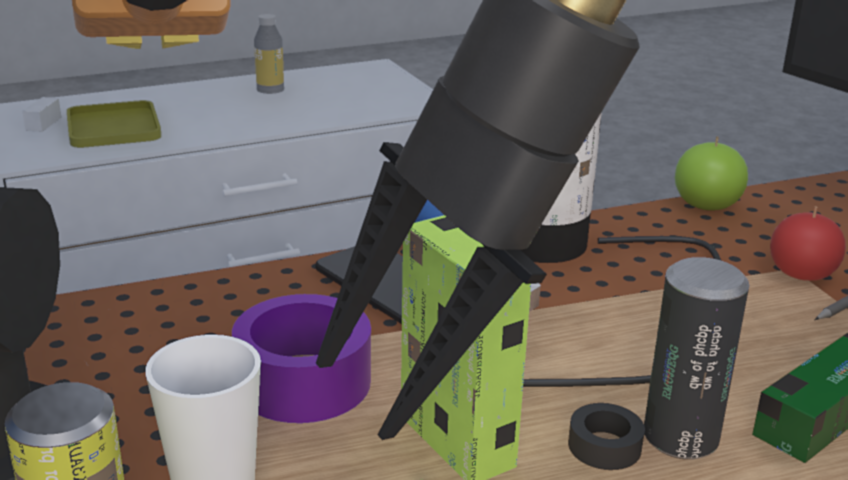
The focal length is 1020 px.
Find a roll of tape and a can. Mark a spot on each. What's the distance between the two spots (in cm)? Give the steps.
Roll of tape: at (605, 448), depth ~ 68.4 cm
Can: at (694, 356), depth ~ 66.2 cm
Difference across the image ~ 8.4 cm
Depth difference = 68.4 - 66.2 = 2.2 cm
Total distance = sqrt(difference across the image**2 + depth difference**2) = sqrt(8.4**2 + 2.2**2) = 8.7 cm
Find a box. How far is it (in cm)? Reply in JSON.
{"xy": [485, 374], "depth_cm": 63.8}
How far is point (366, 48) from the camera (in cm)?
439.5
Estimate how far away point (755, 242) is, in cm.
100.9
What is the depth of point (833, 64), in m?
0.99
